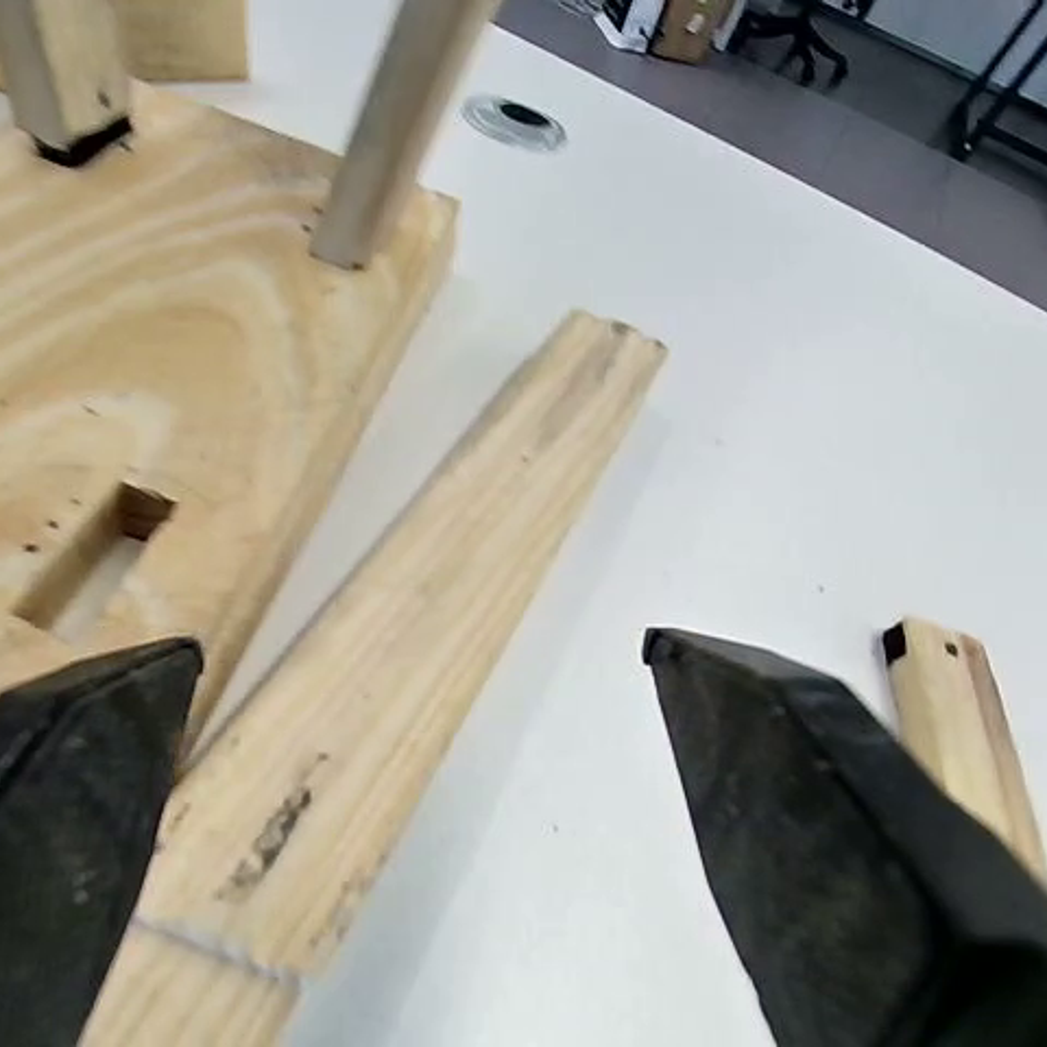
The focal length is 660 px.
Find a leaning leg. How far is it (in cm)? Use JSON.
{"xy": [68, 66], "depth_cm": 17.9}
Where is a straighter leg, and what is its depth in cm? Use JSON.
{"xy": [400, 112], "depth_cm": 16.4}
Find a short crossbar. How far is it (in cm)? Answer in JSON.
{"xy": [954, 723], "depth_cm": 17.4}
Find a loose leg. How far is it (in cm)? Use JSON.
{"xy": [413, 633], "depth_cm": 14.4}
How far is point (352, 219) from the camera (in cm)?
18.8
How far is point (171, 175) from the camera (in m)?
0.21
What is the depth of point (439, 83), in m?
0.16
